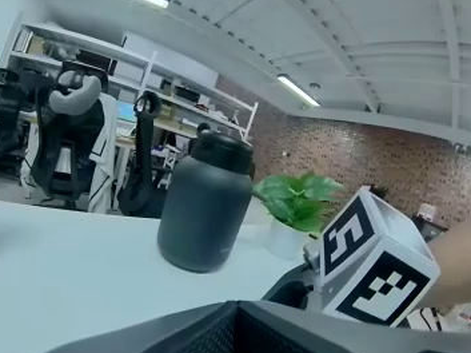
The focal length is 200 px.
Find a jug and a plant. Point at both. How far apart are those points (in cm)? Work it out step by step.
Jug: at (202, 211), depth ≈ 28.6 cm
Plant: at (296, 201), depth ≈ 45.6 cm
Difference across the image ≈ 19.6 cm
Depth difference = 45.6 - 28.6 = 17.0 cm
Total distance = √(difference across the image² + depth difference²) = √(19.6² + 17.0²) = 25.9 cm
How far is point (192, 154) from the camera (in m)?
0.302
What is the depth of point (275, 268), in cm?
41.7
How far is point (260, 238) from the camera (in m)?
0.562
